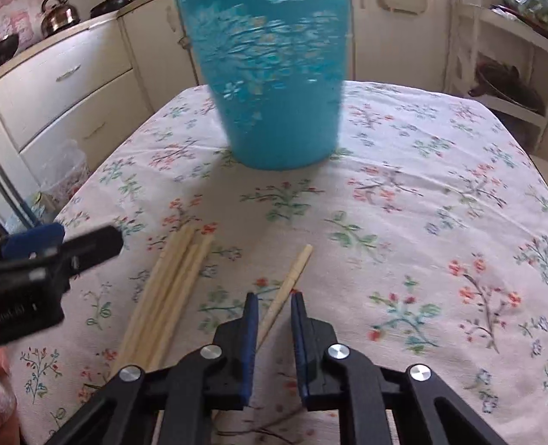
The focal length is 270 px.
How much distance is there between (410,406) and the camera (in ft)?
0.173

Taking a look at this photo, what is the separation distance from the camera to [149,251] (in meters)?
0.167

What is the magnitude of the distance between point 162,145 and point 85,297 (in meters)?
0.187

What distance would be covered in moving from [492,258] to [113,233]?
0.226m

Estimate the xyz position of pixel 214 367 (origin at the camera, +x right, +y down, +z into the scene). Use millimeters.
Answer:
(-18, 44, 71)

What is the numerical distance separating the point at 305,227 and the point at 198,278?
7.3 centimetres

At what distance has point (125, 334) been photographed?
125mm

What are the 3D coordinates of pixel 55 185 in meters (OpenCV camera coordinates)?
(-0.750, -0.139, 0.670)

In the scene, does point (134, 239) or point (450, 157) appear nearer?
point (134, 239)

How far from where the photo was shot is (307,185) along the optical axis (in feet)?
0.632

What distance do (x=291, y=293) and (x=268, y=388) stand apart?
0.167 feet

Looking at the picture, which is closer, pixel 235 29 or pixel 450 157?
pixel 235 29

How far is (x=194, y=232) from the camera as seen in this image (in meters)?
0.174

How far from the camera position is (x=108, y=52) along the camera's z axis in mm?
927

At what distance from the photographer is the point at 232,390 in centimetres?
6.4

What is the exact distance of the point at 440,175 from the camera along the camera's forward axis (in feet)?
0.607

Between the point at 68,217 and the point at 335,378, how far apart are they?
27.3cm

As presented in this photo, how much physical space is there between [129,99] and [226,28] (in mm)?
1390

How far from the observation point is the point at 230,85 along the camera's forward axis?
0.523 ft

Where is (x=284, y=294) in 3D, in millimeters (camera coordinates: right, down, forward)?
(6, 37, 135)

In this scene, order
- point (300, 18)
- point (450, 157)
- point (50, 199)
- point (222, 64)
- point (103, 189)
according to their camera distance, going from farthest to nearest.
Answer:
point (50, 199), point (103, 189), point (450, 157), point (222, 64), point (300, 18)

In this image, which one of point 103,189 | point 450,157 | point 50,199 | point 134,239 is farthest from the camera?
point 50,199
